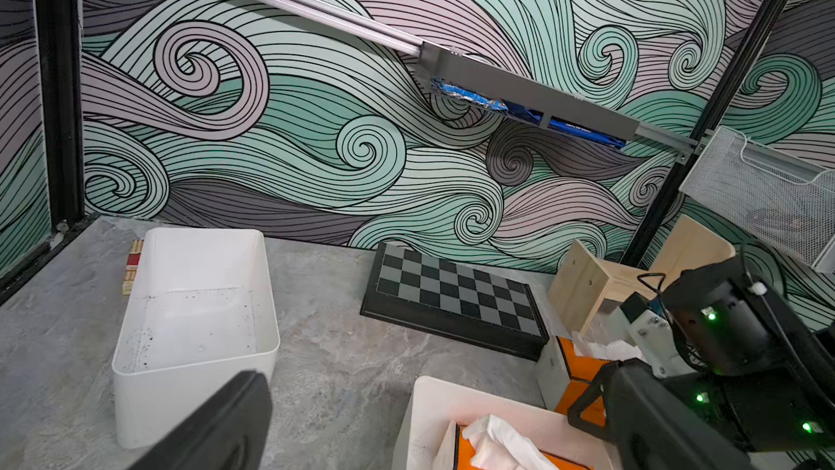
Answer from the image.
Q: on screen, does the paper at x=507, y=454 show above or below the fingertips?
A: below
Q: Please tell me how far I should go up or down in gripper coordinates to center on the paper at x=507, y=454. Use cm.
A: 28.0 centimetres down
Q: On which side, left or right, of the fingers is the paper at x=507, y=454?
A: right
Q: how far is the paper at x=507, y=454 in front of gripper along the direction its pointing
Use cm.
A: ~13.3 centimetres
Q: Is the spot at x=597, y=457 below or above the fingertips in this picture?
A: below
